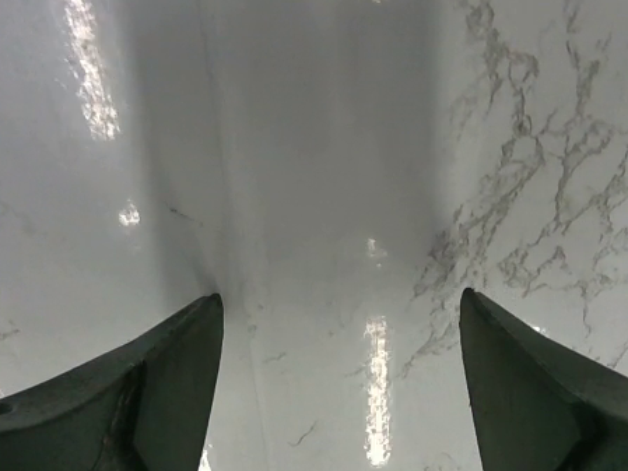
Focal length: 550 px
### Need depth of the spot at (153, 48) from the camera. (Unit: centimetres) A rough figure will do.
12 centimetres.

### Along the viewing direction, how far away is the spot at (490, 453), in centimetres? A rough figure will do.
12 centimetres.

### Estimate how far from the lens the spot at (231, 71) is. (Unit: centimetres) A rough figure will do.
12 centimetres.

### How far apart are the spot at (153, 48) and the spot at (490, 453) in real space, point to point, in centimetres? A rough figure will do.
12 centimetres.

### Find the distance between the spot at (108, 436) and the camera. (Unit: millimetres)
81 millimetres.

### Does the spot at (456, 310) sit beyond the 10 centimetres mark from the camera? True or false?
True.

